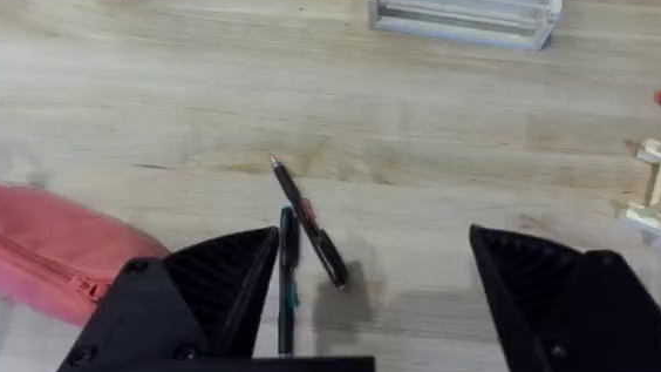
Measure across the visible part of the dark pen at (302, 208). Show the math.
Actual span ~ 14.3 cm
Endpoints: (273, 156), (345, 285)
Apparent span = sqrt((345 - 273)**2 + (285 - 156)**2) = 148 px
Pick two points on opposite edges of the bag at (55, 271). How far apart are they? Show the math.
Actual span ~ 9.3 cm
Endpoints: (40, 311), (82, 207)
Apparent span = sqrt((82 - 40)**2 + (311 - 207)**2) = 112 px
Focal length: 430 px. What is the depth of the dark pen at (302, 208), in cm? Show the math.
Depth = focal length * actual span / apparent span = 430 * 14.3 / 148 = 41.5 cm
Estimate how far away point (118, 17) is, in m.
0.46
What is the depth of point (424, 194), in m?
0.40
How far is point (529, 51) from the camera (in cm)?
44.7
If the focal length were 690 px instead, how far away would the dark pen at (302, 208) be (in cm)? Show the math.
Depth = focal length * actual span / apparent span = 690 * 14.3 / 148 = 66.7 cm
